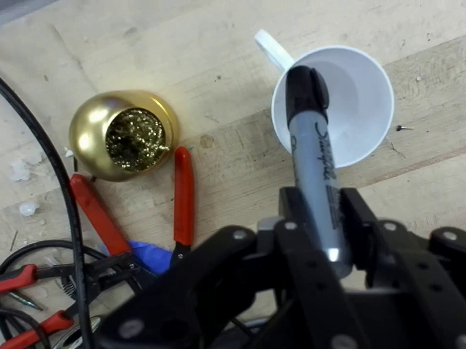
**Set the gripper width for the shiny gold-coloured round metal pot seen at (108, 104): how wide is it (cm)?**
Close to 8.1 centimeters.

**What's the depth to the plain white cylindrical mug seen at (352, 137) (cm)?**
It's roughly 23.3 centimeters from the lens.

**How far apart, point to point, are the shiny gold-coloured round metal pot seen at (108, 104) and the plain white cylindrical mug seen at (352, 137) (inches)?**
Approximately 6.5 inches.

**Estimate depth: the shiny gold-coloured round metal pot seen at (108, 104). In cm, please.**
The depth is 24.3 centimeters.

